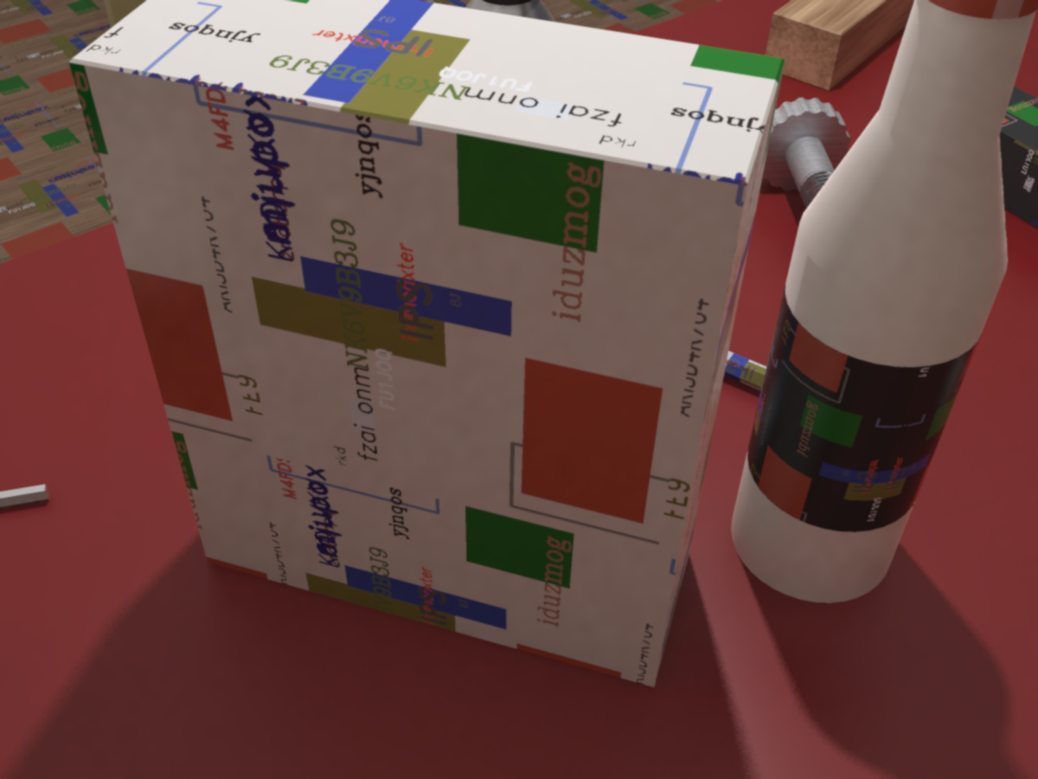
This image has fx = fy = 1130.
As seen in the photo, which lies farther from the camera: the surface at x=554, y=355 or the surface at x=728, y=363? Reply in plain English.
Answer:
The surface at x=728, y=363 is deeper.
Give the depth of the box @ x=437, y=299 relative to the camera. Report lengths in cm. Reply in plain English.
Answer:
About 29.2 centimetres.
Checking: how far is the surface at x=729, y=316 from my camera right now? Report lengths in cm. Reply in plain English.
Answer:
Its depth is about 30.4 centimetres.
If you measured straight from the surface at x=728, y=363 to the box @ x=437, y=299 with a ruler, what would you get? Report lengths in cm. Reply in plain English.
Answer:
approx 22.4 centimetres
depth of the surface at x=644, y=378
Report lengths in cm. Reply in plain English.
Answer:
It's about 28.8 centimetres away.
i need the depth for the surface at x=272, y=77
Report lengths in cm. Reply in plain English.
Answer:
The surface at x=272, y=77 sits about 27.2 centimetres away.
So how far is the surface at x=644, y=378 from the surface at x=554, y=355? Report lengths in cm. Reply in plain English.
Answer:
They're about 2.4 centimetres apart.
